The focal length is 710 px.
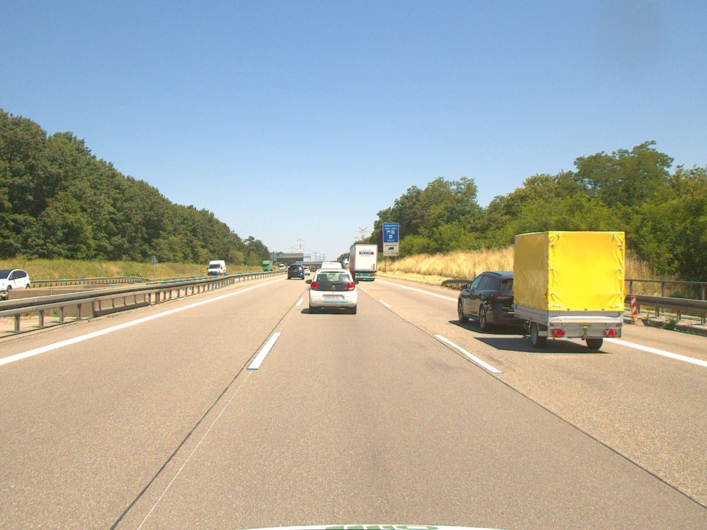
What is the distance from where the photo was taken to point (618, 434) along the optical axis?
6773mm

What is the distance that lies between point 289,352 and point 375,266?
6646 cm

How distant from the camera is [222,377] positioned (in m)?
9.83

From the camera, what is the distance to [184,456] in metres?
5.79

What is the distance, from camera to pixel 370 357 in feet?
40.9

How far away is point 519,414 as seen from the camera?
776 cm

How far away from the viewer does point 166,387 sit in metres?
8.94

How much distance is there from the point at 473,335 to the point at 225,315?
895 cm

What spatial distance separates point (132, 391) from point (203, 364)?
2.56m

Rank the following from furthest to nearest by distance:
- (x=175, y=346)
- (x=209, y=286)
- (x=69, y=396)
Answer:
1. (x=209, y=286)
2. (x=175, y=346)
3. (x=69, y=396)

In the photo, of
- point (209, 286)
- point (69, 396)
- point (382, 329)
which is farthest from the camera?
point (209, 286)

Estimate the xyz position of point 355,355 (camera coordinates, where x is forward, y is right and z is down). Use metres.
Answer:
(12.53, 0.04, 1.52)

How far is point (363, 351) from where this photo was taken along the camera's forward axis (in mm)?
13274

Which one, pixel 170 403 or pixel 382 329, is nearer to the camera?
pixel 170 403

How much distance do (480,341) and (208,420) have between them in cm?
932

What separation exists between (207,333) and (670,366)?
960 centimetres

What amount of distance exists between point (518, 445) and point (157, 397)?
423cm

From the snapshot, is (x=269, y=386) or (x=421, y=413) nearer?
(x=421, y=413)

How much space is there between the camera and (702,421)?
24.9 feet

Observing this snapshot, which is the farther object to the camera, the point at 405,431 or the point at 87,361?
the point at 87,361

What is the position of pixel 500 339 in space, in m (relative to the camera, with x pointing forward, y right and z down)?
(15.96, 3.28, 1.58)

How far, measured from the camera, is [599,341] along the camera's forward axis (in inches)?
490

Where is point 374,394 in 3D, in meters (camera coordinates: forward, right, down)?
(8.76, 0.25, 1.51)
